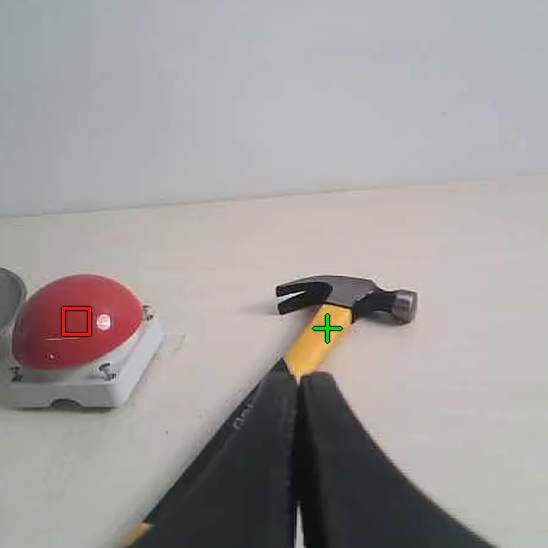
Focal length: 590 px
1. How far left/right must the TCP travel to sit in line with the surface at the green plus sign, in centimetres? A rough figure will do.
3 cm to the right
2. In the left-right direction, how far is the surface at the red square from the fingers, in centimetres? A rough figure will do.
15 cm to the left
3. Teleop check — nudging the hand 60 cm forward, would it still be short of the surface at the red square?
no
